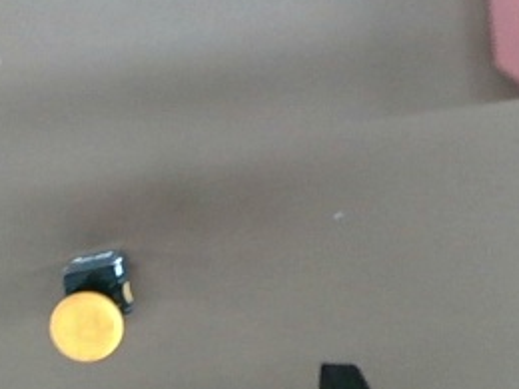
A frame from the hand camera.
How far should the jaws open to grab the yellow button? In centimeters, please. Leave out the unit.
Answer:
3.8
